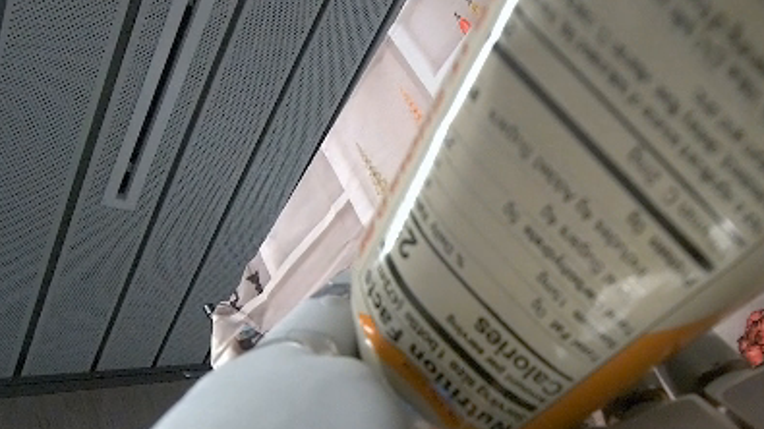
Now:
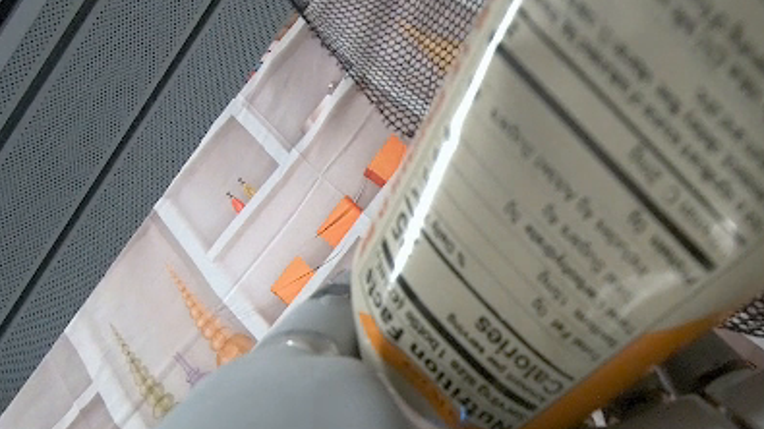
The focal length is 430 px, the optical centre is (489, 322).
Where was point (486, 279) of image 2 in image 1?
moved
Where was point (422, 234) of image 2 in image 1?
moved
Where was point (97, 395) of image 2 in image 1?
[348, 201]
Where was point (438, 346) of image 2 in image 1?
moved
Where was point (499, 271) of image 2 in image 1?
moved
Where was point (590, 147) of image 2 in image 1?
moved
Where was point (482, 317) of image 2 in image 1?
moved
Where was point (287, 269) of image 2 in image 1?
hidden
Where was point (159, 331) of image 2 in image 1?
[395, 149]
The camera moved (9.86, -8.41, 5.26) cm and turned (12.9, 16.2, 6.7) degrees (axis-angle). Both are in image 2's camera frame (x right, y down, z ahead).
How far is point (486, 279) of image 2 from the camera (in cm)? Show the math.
Same point in image 1: it moved, so can't triangulate
Estimated depth ~ 6.4 cm
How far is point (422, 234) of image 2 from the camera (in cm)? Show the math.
Same point in image 1: it moved, so can't triangulate
Estimated depth ~ 6.6 cm
